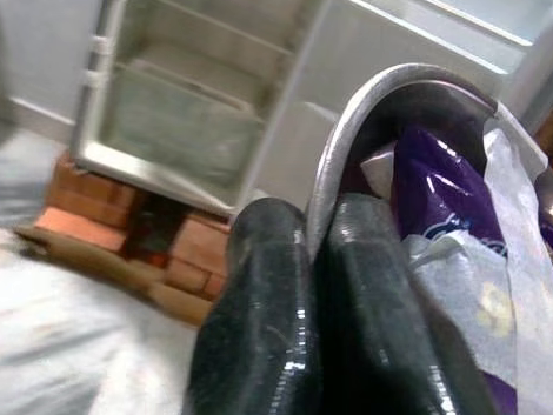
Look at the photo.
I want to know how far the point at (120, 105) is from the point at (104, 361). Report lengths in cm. 57.4 cm.
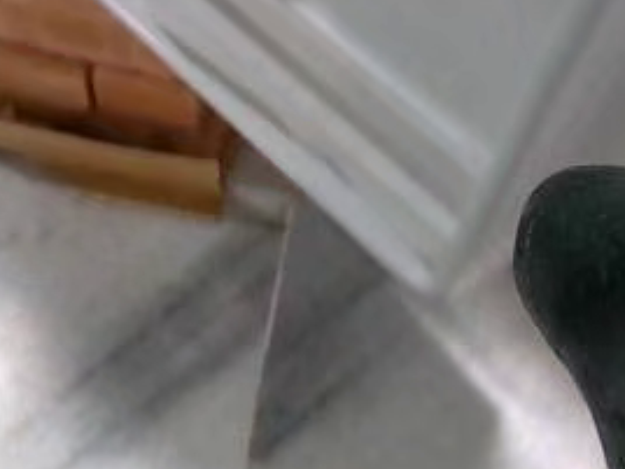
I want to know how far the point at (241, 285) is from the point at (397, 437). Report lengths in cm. 17.6 cm.
